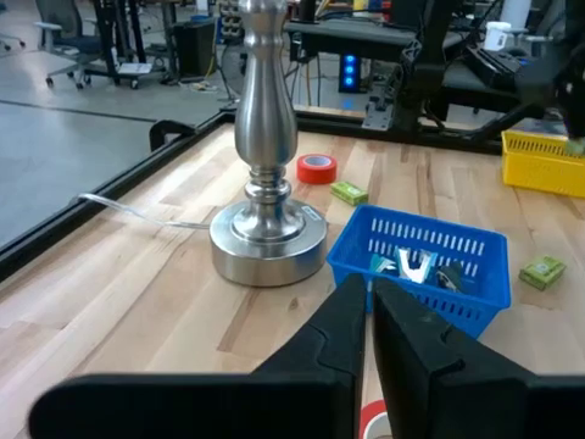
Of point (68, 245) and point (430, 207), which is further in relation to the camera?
point (430, 207)

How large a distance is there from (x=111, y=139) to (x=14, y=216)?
982mm

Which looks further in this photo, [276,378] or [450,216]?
[450,216]

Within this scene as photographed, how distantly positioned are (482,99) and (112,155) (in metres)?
2.244

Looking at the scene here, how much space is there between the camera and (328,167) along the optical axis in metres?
0.596

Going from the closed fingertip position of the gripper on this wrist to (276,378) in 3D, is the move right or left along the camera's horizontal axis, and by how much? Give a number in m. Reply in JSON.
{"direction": "left", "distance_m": 0.023}

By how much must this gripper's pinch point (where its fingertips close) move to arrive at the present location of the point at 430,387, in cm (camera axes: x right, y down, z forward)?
(0.0, 0.5, -5.0)

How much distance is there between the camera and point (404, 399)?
0.072m

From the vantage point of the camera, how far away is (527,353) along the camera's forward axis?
318mm

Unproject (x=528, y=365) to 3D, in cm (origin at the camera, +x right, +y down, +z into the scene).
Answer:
(19.7, 12.2, 30.8)

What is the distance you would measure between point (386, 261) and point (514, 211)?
256 millimetres

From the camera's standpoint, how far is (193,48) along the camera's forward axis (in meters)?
3.808

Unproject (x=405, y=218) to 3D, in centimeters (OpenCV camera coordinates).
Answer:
(12.0, -0.1, 40.8)

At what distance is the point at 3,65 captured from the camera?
4.422 metres

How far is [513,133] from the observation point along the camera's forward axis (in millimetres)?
660

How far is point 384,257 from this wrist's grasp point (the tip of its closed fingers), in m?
0.325

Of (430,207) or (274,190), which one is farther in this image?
(430,207)

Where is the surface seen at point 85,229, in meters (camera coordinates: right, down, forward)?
(-0.236, 0.012, 0.478)

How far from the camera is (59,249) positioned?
448 millimetres

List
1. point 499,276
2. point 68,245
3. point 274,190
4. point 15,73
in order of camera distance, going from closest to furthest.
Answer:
point 499,276
point 274,190
point 68,245
point 15,73

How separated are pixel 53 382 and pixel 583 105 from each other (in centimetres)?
54.6

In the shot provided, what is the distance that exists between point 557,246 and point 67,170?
2.535 m

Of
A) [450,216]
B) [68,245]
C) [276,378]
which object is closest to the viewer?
[276,378]

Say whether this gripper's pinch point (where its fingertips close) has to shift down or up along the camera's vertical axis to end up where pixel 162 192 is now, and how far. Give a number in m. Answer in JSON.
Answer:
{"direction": "up", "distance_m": 0.057}

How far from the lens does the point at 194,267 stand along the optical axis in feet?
1.383

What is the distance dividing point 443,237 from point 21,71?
5.043 meters

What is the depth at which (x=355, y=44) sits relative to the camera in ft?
3.841
